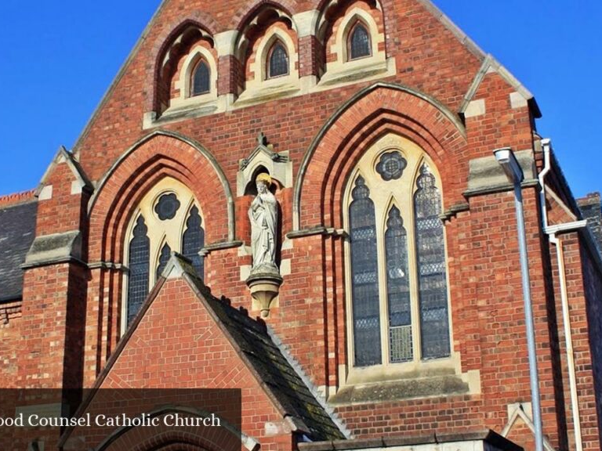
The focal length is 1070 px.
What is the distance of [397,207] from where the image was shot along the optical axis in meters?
20.1

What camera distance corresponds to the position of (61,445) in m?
17.3

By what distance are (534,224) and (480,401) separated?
3113 mm

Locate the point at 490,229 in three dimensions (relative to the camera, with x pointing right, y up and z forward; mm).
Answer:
(3209, -60, 18300)

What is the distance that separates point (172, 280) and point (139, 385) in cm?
176

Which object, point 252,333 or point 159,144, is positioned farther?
point 159,144

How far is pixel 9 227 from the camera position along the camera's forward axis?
2648cm

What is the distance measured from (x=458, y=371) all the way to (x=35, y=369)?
8156mm

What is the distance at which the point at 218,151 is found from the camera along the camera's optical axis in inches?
851

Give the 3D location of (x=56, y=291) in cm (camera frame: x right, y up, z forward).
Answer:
(-485, -132, 2117)

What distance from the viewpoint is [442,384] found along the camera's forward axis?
18415 mm

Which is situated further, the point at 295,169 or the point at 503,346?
the point at 295,169

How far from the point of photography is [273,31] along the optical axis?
22462mm

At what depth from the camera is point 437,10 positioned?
20.8 m

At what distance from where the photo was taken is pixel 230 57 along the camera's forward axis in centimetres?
2218

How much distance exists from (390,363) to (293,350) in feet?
5.80

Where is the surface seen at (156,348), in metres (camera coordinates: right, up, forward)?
(-2.32, -1.97, 17.14)

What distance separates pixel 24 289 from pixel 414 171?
8150 mm

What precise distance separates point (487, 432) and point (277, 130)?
8772 millimetres

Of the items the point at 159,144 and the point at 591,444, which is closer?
the point at 591,444

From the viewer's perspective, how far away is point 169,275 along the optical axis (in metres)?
17.4
